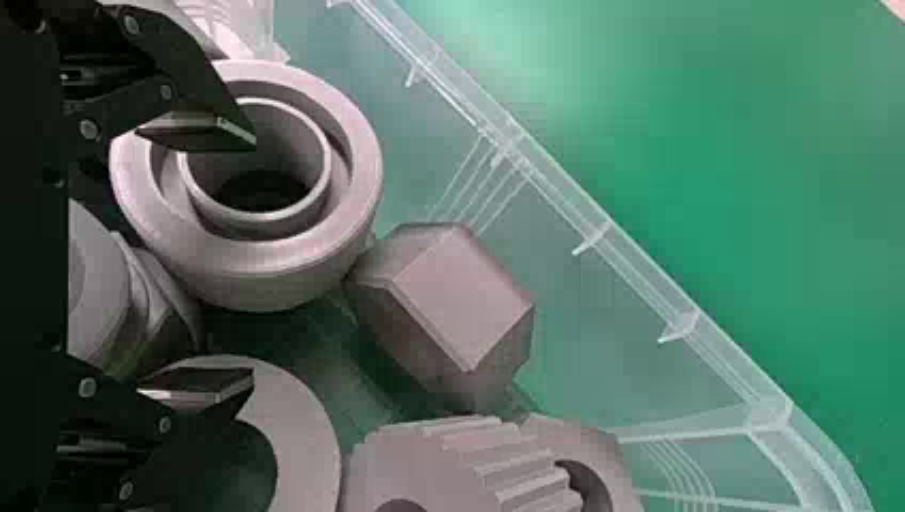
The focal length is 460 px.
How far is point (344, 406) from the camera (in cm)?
25.5
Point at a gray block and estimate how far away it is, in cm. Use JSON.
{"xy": [445, 306], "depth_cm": 19.4}
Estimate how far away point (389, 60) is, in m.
0.188
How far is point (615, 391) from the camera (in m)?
0.224
